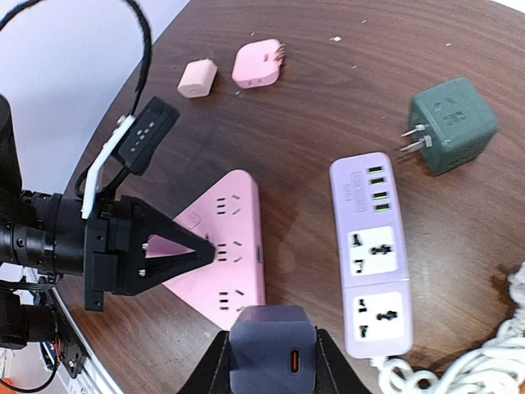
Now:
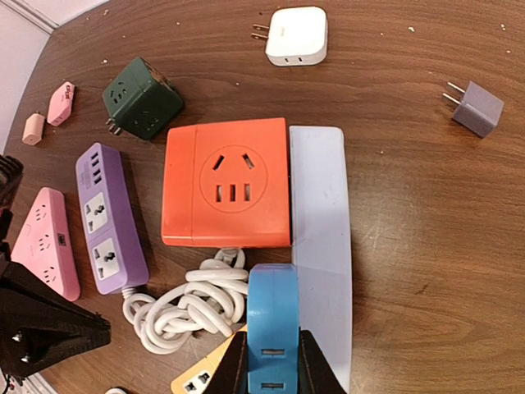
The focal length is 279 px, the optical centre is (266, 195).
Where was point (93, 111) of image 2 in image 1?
[324, 94]
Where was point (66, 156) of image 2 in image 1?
[267, 135]
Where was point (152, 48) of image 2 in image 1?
[419, 57]
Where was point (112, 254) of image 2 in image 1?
[394, 314]
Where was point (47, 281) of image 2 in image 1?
[226, 309]
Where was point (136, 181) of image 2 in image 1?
[411, 218]
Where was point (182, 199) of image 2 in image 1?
out of view
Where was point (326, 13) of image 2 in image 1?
out of view
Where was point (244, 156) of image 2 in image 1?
out of view
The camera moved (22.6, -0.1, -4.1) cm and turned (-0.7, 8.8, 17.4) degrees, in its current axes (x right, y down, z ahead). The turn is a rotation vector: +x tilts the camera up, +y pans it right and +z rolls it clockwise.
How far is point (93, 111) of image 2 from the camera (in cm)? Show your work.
Match in image 1: (324, 94)
Lens distortion: too large to triangulate
Estimated depth ≈ 32.5 cm
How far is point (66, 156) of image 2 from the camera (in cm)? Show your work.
Match in image 1: (267, 135)
Lens distortion: too large to triangulate
Estimated depth ≈ 32.8 cm
